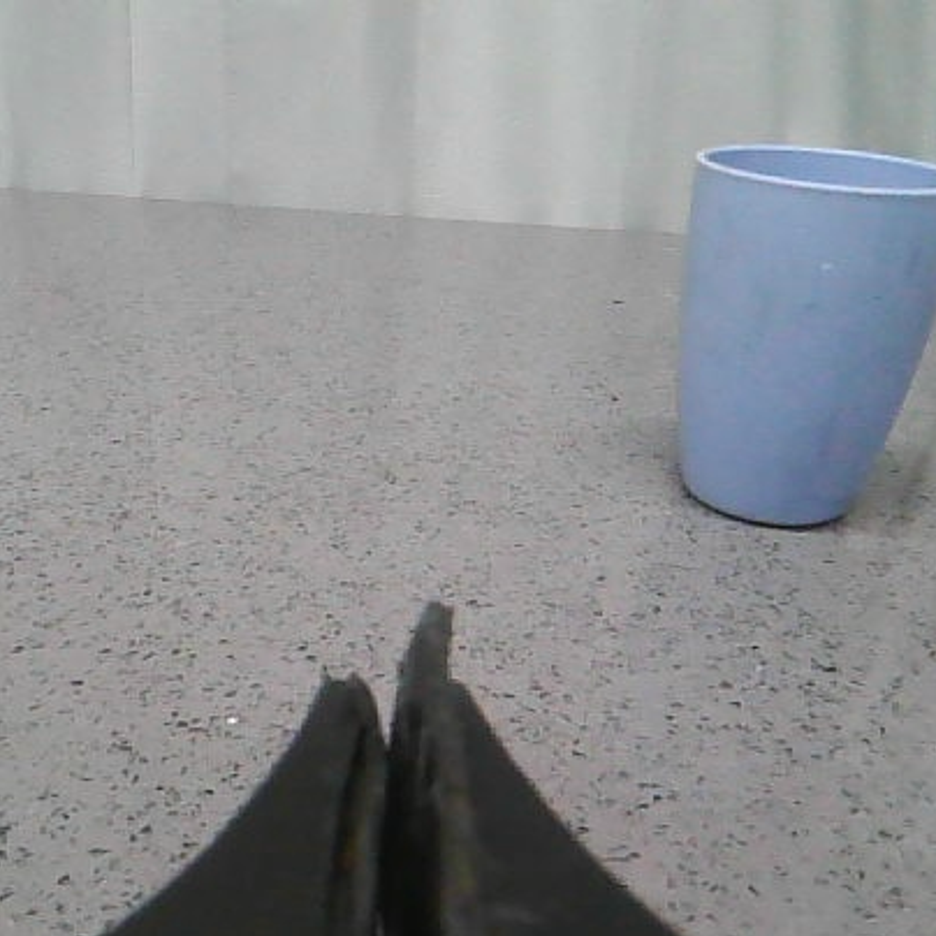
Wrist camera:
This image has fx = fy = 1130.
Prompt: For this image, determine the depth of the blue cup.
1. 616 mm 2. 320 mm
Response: 2

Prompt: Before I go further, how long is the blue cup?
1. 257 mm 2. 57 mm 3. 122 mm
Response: 3

